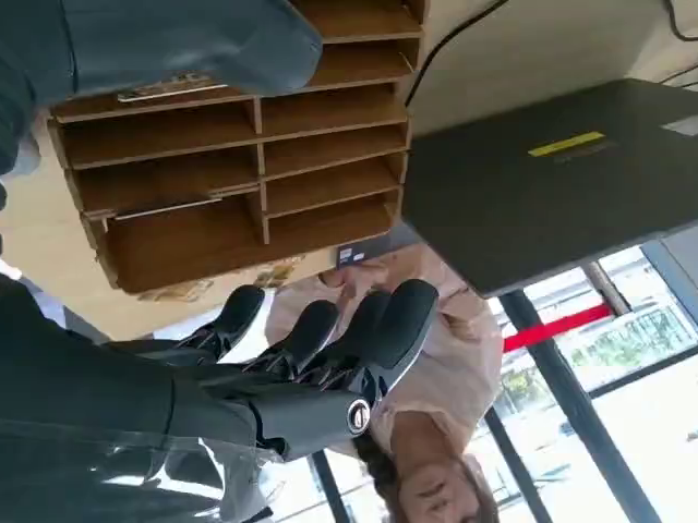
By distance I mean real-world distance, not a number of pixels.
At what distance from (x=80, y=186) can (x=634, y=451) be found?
4.002 m

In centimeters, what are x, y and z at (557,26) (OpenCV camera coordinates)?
(19.0, -21.5, 44.3)

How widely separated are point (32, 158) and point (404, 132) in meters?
0.248

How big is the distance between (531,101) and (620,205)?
0.230 m

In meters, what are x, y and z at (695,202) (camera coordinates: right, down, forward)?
(0.238, -0.041, 0.339)

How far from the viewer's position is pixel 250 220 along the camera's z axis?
0.324 m

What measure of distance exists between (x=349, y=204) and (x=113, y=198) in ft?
0.532

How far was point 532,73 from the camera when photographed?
489 millimetres

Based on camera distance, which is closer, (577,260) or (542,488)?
(577,260)

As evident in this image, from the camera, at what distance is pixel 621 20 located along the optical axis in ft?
1.539

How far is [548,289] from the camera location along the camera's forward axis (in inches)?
151.01

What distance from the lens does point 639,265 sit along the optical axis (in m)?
3.780

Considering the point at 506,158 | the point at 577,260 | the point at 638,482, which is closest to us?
the point at 577,260

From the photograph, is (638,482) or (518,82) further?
(638,482)

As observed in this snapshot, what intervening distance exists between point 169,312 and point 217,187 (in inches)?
15.99

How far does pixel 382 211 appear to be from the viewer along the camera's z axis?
0.352 meters

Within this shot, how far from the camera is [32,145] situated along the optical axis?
11.70 inches

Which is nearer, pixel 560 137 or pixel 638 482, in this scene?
pixel 560 137

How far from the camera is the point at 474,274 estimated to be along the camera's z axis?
303 millimetres

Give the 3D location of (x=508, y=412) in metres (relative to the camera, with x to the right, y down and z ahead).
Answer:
(1.173, 1.119, 3.550)

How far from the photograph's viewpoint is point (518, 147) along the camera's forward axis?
1.459ft

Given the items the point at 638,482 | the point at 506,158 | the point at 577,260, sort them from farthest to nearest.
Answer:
the point at 638,482 → the point at 506,158 → the point at 577,260

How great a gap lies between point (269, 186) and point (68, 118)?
12.6 cm
